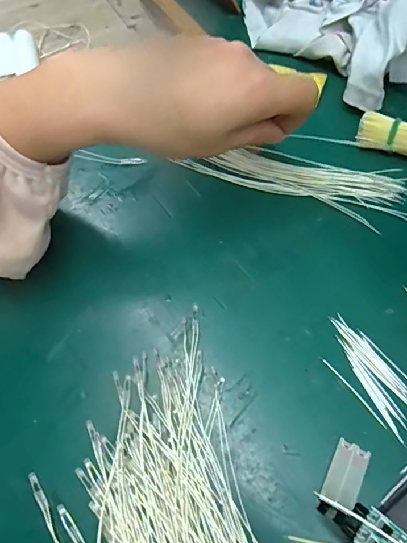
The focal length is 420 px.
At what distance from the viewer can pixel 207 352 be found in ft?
0.823

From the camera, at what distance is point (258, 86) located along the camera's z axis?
0.221m

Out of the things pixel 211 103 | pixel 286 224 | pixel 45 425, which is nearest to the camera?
pixel 211 103

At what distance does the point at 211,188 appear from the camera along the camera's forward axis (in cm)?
31.4

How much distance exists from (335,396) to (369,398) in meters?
0.018

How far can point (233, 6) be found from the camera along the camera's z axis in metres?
0.424

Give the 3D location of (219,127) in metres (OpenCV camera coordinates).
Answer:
(0.009, -0.080, 0.229)

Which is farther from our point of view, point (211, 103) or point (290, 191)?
point (290, 191)

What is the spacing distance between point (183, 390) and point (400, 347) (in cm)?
12.9

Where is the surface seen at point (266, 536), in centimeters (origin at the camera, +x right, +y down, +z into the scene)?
(3.0, 12.7, 20.4)

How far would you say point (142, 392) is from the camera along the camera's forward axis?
0.769 ft

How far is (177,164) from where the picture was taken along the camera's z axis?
1.045ft

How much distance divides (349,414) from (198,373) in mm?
86

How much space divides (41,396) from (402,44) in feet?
1.141

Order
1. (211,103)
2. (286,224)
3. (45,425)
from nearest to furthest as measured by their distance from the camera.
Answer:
(211,103) → (45,425) → (286,224)

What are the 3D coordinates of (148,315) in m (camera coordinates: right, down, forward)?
(-0.035, 0.027, 0.266)

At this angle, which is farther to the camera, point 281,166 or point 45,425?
point 281,166

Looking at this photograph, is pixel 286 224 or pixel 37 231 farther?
pixel 286 224

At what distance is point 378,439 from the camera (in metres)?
0.220

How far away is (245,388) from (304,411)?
0.035 metres

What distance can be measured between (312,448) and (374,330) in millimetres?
79

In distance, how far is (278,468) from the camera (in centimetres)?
21.8

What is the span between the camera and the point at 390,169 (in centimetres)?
31.0
